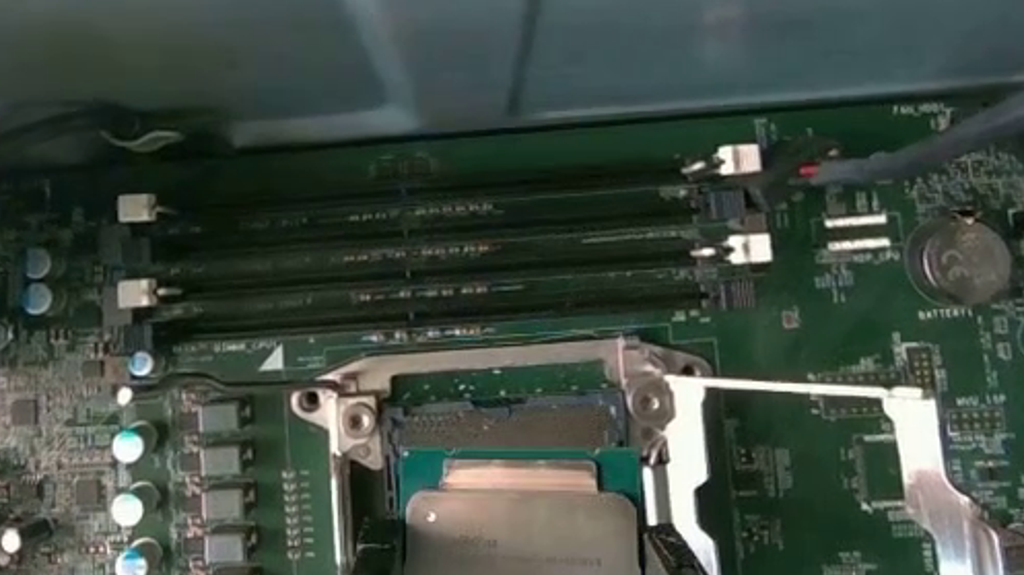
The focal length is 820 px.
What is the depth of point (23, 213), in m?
0.215
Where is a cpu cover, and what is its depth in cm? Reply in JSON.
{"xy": [952, 518], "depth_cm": 14.0}
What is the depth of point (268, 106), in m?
0.184
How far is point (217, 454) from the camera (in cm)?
19.8
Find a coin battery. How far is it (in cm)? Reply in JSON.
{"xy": [952, 256], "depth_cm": 19.2}
